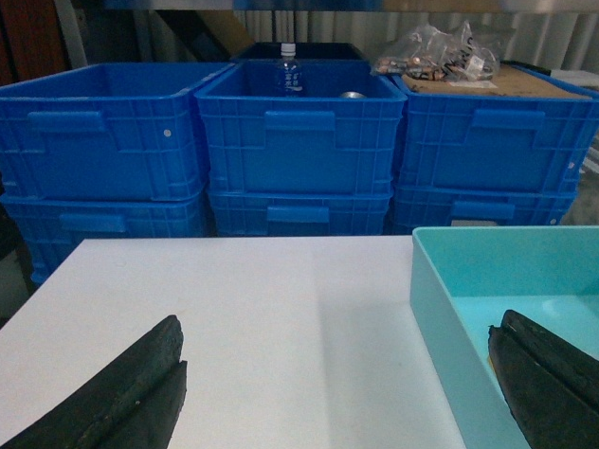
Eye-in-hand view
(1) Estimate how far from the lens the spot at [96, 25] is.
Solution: 97.9 centimeters.
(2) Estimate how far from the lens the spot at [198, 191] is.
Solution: 61.9 centimeters.
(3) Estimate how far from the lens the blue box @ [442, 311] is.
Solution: 34.8 centimeters.
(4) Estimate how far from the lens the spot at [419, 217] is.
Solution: 68.3 centimeters.
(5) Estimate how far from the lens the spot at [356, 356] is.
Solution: 39.8 centimeters.
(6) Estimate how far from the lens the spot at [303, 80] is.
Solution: 88.5 centimeters.
